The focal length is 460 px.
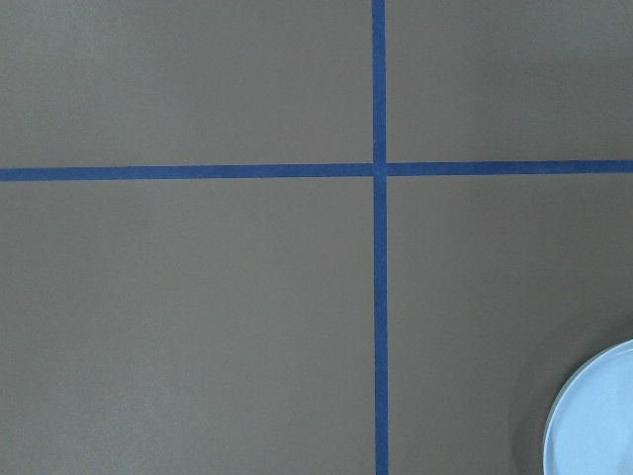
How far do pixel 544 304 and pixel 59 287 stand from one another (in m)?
0.38

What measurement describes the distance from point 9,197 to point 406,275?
32.1cm

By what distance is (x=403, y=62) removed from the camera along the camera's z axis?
35.0cm

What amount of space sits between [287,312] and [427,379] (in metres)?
0.12

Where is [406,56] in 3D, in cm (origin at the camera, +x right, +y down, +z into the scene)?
(6.9, -13.9, 35.0)

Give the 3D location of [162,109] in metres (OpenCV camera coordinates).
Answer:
(-0.120, -0.101, 0.358)

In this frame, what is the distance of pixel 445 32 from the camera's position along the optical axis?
13.72 inches

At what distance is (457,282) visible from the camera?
354 mm

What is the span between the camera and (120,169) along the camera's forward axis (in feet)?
1.18

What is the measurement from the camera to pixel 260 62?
0.35 m

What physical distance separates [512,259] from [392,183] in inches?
4.30

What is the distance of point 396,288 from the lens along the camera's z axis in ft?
1.17

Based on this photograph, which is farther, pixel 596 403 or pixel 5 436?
pixel 5 436

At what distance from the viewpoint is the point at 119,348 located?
1.198ft

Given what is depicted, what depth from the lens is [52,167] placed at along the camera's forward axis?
362 mm

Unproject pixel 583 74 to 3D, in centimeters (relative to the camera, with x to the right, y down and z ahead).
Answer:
(20.1, -12.5, 34.6)

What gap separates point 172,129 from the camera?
358 millimetres

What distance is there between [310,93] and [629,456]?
0.37 meters

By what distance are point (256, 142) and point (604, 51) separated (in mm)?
273
